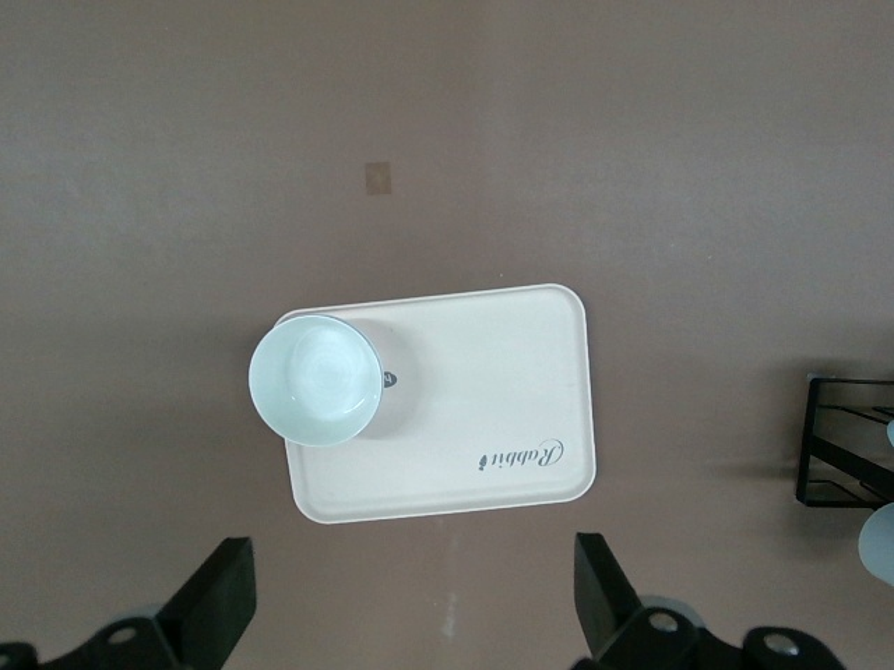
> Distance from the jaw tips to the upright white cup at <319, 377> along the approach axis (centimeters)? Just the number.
35.8
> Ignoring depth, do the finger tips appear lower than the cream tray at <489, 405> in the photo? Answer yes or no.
yes
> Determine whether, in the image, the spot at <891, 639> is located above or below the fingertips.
below
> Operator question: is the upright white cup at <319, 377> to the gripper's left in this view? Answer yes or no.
yes
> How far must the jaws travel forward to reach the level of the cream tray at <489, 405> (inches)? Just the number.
14.7
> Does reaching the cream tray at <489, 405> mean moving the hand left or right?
right
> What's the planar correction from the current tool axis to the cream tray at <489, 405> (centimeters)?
4.8 to the right; 3.5 down
